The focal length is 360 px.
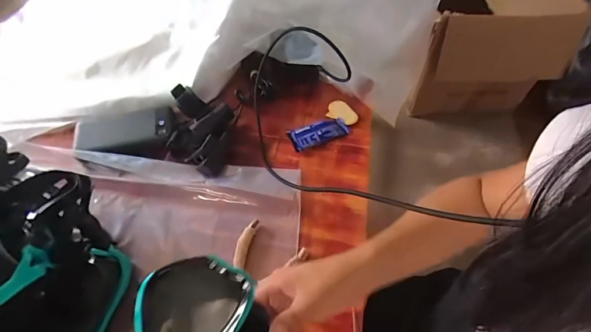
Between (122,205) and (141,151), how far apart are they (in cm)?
8.7

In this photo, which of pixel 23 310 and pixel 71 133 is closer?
pixel 23 310

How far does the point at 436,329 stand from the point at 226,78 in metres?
0.493

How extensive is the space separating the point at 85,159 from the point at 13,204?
110 millimetres

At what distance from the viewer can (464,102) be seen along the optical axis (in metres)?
1.438

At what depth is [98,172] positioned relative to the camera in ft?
1.800

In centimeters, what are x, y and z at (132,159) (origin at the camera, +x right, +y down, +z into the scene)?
(-25.1, -0.9, 55.1)

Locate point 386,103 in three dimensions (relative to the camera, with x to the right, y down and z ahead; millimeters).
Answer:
(155, -107, 615)

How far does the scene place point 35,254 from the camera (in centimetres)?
38.6

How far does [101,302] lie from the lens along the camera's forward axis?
450mm

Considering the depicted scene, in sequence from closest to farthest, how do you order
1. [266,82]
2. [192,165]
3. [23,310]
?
[23,310] < [192,165] < [266,82]

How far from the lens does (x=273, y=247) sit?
1.605 ft

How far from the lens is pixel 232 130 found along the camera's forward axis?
0.580 meters

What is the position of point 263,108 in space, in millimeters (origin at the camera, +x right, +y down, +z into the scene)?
(-55, -98, 607)

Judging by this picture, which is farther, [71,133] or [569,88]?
[569,88]

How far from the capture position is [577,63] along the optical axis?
1373 mm

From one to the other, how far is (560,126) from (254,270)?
371 millimetres

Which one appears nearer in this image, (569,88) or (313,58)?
(313,58)

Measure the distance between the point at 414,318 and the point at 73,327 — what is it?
43.3 cm

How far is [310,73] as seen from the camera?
24.83 inches

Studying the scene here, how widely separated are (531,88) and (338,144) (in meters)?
1.233

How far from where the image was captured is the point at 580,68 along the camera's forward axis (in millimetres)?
1387

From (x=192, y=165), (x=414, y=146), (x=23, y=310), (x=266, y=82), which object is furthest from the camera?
(x=414, y=146)
